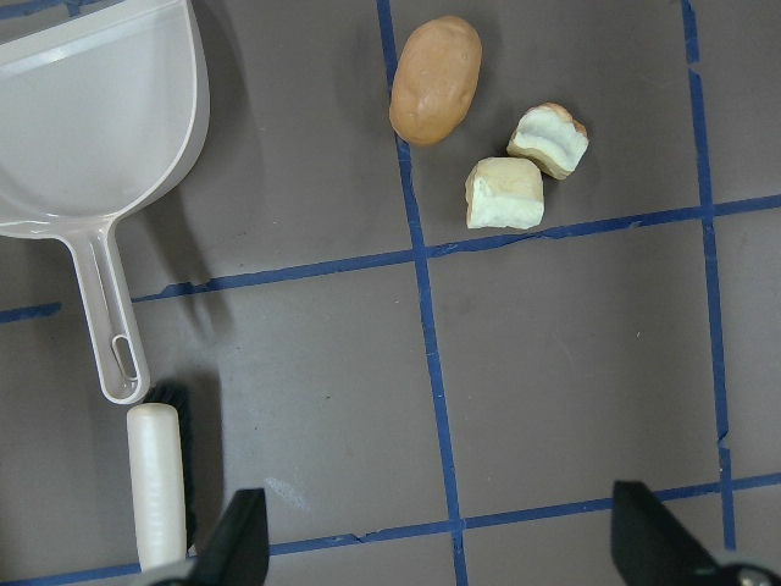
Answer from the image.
After a quarter turn to the right, which edge would the brush handle at <153, 421> be closer to, the bottom or top?
[A] top
[B] bottom
Answer:
[A] top
If the camera pans steadily, which direction, right or left, makes the brush handle at <153, 421> drop out of view soonest?
[A] left
[B] right
Answer:
[B] right
